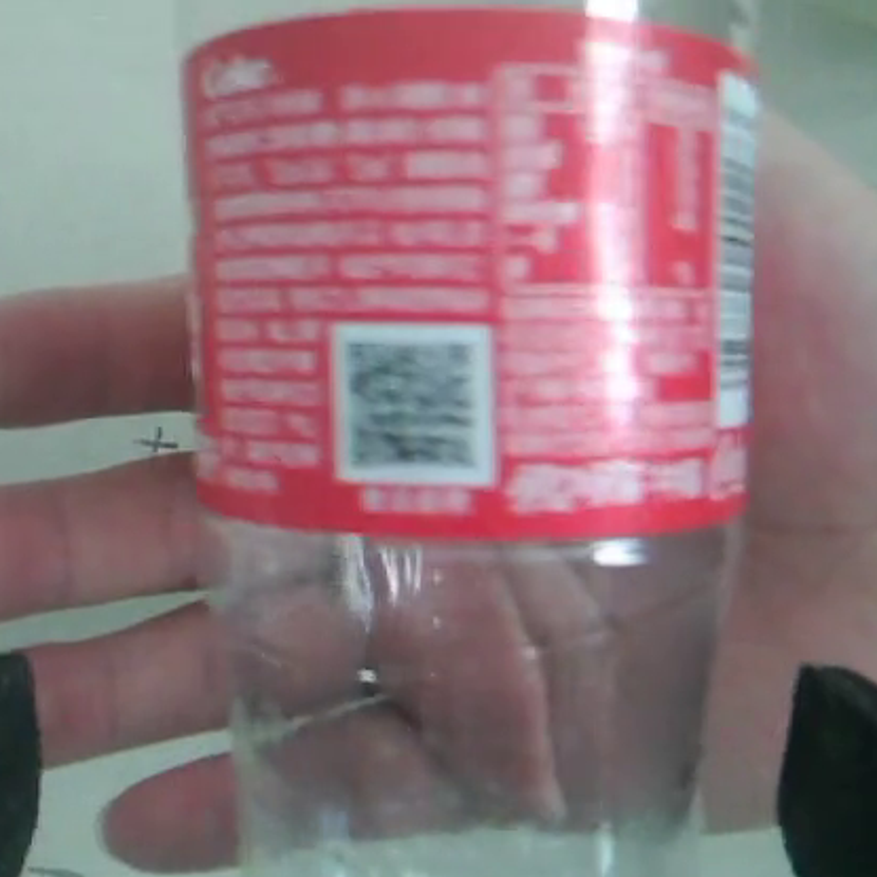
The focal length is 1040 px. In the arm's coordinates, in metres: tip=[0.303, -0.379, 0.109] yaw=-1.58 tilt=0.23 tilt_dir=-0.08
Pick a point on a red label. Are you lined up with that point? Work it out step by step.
Red label: at (459, 275)
Spot straight below the gripper: (426, 737)
Error right in the image ≈ 0.002 m
Error up in the image ≈ 0.051 m
Image right, in the arm's axes = (cos(yaw), sin(yaw)) = (cos(-1.58), sin(-1.58)) = (-0.009, -1.000)
Image up, in the arm's axes = (-sin(yaw), cos(yaw)) = (1.000, -0.009)
Move = error right · image right + error up · image up = 0.002 · (-0.009, -1.000) + 0.051 · (1.000, -0.009) = (0.051, -0.002) m
Target = tip + move = (0.303, -0.379) + (0.051, -0.002) = (0.354, -0.381) m
Distance to move = √(0.051² + (-0.002)²) = 0.051 m
Lined up (within 0.02 m)? 0.051 ≥ 0.02, so no
